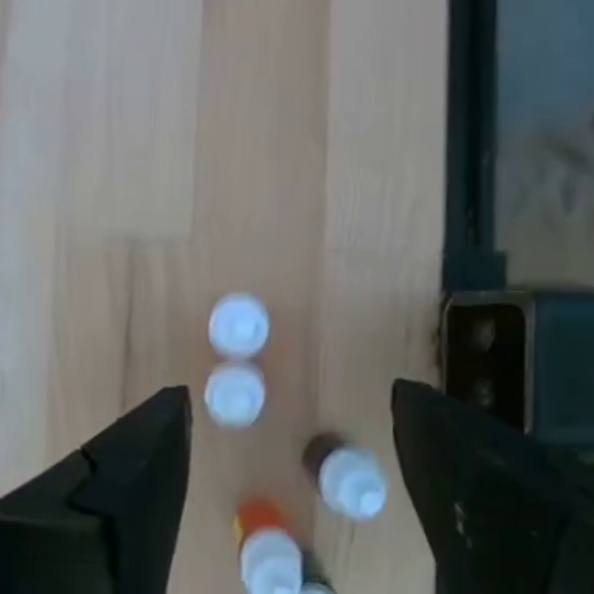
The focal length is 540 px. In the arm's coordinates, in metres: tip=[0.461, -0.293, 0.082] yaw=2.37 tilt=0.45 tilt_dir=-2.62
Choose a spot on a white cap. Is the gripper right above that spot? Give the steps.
White cap: at (240, 324)
Where the gripper would land: (258, 384)
Offset right in the image: about -0.005 m
Offset up in the image: about 0.016 m
Image right, in the arm's axes = (cos(yaw), sin(yaw)) = (cos(2.37), sin(2.37)) = (-0.717, 0.697)
Image up, in the arm's axes = (-sin(yaw), cos(yaw)) = (-0.697, -0.717)
Move = offset right * image right + offset up * image up = -0.005 * (-0.717, 0.697) + 0.016 * (-0.697, -0.717) = (-0.008, -0.015) m
New position = tip + move = (0.461, -0.293) + (-0.008, -0.015) = (0.453, -0.308) m
Distance to move = sqrt((-0.008)^2 + (-0.015)^2) = 0.017 m
Lined up (within 0.02 m)? 0.017 < 0.02, so yes
